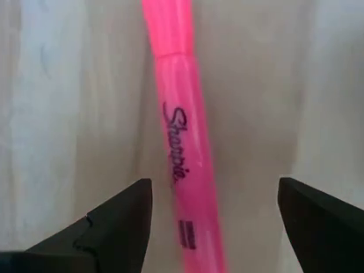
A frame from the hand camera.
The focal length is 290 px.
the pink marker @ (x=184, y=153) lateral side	left
